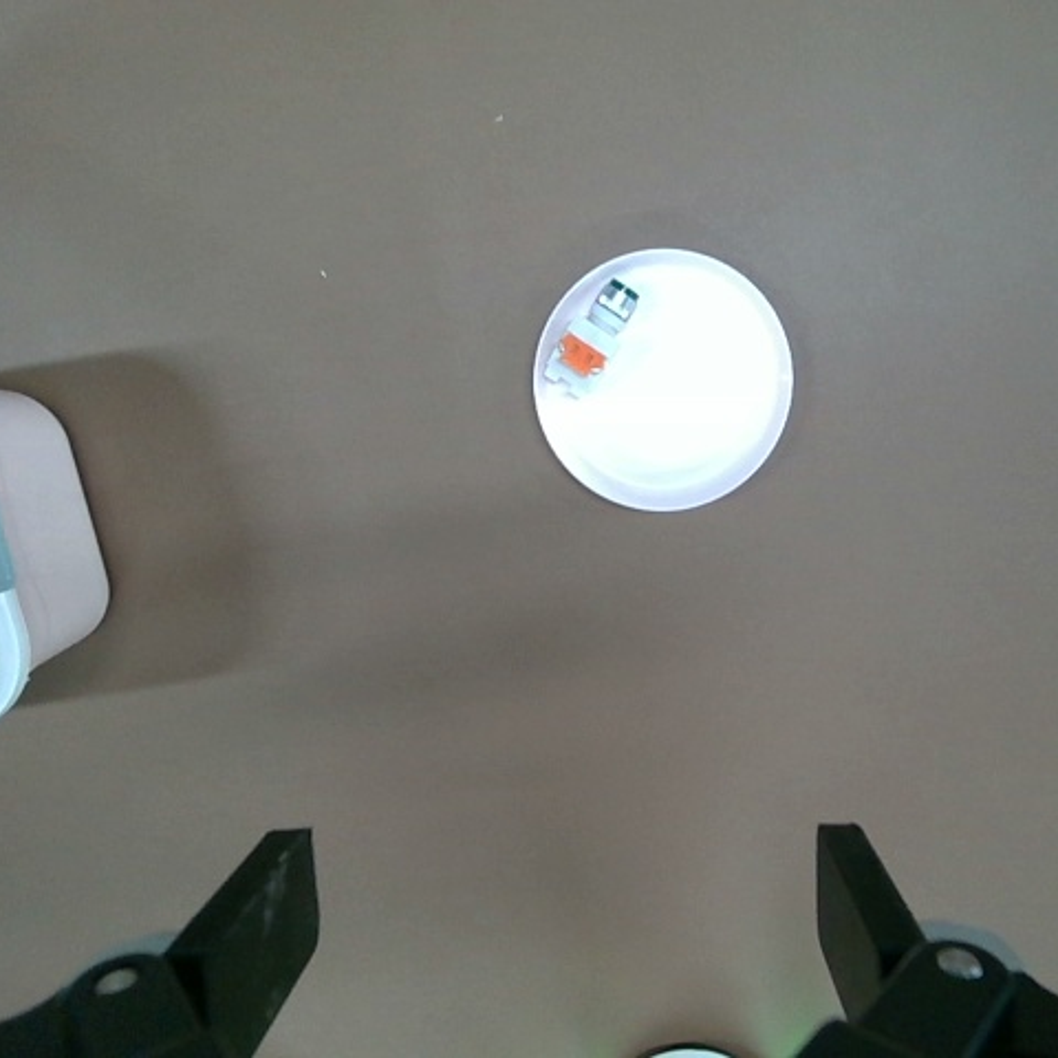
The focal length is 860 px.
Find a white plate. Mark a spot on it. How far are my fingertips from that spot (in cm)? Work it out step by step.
Where the fingertips would meet: pixel (565, 843), depth ≈ 16.4 cm
White plate: pixel (684, 417), depth ≈ 62.8 cm
Ahead = object depth − fingertip depth = 62.8 − 16.4 = 46.4 cm
Right of the fingertips ≈ 5.7 cm
Down from the fingertips ≈ -14.4 cm
Straight-line distance = √(ahead² + right² + down²) = √(46.4² + 5.7² + (-14.4)²) = 48.9 cm
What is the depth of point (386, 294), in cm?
62.0
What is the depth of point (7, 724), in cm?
69.1
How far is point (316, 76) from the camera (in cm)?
59.4
